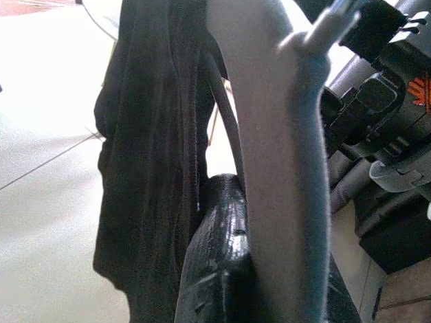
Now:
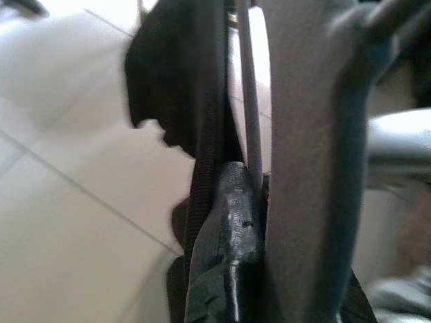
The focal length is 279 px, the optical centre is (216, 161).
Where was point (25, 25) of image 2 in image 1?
out of view
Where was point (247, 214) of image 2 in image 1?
on the gripper
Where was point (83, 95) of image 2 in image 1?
[21, 193]
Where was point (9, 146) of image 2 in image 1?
out of view
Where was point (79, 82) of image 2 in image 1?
[21, 178]
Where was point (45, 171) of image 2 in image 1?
out of view
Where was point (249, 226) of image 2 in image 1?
on the gripper
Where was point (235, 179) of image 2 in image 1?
on the gripper
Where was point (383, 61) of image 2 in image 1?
on the gripper
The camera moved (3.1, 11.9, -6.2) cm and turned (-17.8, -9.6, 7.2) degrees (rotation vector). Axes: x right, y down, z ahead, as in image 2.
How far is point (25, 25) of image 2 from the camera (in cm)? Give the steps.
Match in image 1: out of view, so can't triangulate
Estimated depth ~ 100.7 cm
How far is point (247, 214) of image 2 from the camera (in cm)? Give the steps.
Match in image 1: it moves with the camera, so can't triangulate
Estimated depth ~ 6.4 cm
